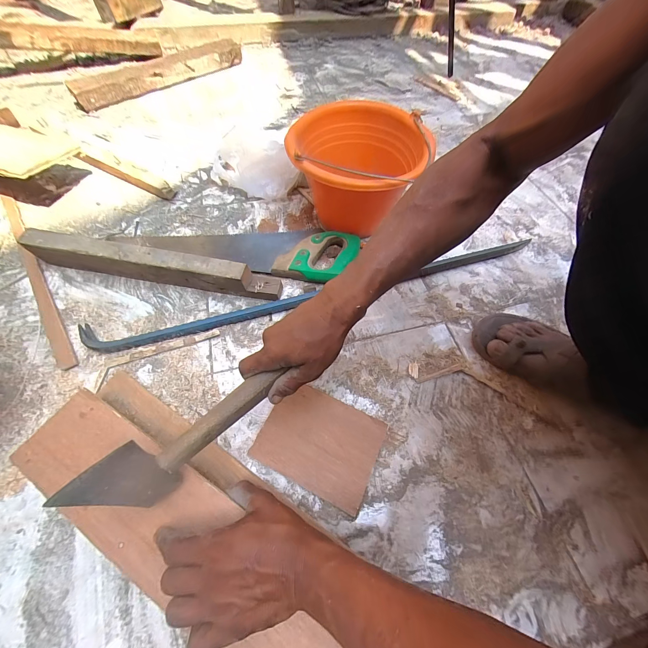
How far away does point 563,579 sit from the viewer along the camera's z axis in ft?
1.058

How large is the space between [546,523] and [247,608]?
36.1 cm

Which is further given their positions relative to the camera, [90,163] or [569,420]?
[90,163]

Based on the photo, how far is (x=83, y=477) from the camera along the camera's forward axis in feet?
0.697

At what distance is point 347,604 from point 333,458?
172 millimetres

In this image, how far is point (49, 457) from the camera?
1.041 ft

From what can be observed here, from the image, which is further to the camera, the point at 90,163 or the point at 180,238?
the point at 90,163

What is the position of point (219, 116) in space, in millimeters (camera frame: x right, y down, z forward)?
(-313, -622, 833)

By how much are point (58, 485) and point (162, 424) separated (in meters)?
0.110

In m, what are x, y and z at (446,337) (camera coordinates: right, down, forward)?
(0.208, 0.022, 0.473)

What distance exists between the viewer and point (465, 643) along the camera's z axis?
0.144 m

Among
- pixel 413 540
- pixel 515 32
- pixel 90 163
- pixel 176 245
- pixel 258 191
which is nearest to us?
pixel 413 540

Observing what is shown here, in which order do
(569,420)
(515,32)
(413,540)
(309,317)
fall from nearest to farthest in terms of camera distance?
(309,317) < (413,540) < (569,420) < (515,32)

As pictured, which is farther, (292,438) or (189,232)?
(189,232)

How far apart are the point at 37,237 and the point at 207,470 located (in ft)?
1.643

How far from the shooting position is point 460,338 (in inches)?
18.58

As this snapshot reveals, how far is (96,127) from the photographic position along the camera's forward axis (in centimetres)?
75.4

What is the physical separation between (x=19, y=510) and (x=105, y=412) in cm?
15.5

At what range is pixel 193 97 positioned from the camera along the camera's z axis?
87.1 centimetres

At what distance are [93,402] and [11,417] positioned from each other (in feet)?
0.525

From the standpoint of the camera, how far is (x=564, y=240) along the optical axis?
0.575m

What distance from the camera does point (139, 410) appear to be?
391 millimetres

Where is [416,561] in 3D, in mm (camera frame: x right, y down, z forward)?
(109, 280, 327)
